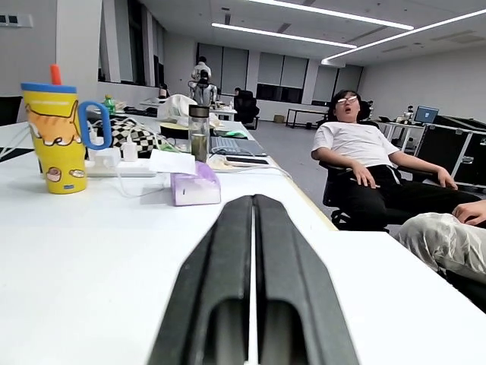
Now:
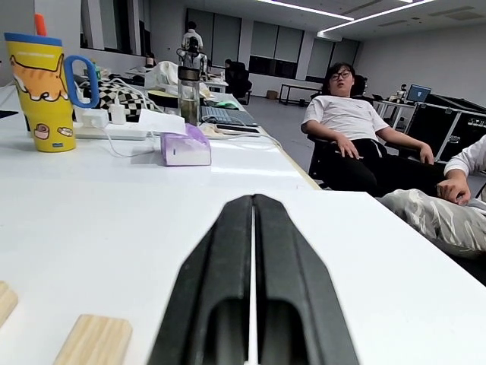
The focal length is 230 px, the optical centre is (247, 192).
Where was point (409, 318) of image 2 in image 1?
out of view
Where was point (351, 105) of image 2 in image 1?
[360, 130]
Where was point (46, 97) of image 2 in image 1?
[59, 142]
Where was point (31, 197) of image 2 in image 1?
[37, 249]
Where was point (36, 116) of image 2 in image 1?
[49, 160]
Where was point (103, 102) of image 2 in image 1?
[116, 140]
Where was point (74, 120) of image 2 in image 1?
[87, 159]
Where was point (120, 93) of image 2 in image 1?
[133, 131]
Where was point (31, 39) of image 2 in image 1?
[46, 89]
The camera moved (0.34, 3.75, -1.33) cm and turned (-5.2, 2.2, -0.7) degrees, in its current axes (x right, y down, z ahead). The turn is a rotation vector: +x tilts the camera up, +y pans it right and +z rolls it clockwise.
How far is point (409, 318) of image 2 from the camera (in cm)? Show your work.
Same point in image 1: out of view, so can't triangulate
Depth ≈ 21.6 cm
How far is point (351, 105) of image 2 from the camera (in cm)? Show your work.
Same point in image 1: (360, 130)
Lens distortion: small
Corrected for the turn = (360, 130) rotated by (5.2, -2.2, 0.7) degrees = (353, 110)
Shift in y = 110 - 105 = 5 px, too small to triangulate
Depth ≈ 147.7 cm
